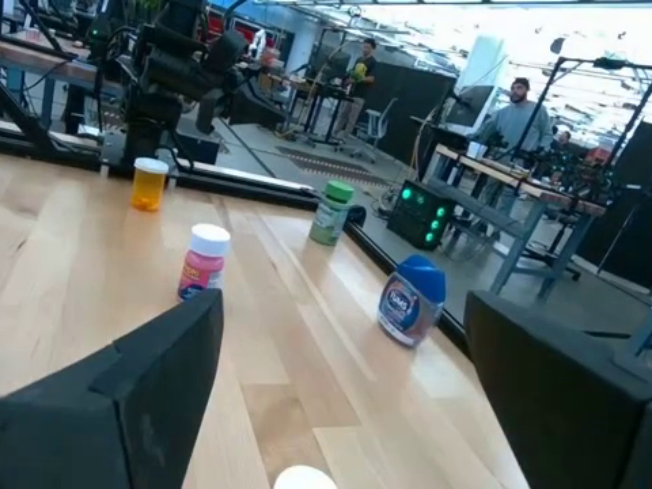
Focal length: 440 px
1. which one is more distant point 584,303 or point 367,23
Point 367,23.
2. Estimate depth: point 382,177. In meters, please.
4.49 m.
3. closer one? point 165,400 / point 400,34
Point 165,400.
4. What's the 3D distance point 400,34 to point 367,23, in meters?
0.37 m.
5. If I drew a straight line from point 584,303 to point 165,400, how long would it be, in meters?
3.59 m.
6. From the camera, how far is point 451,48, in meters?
4.61 m.
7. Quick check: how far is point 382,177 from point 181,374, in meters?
4.50 m.
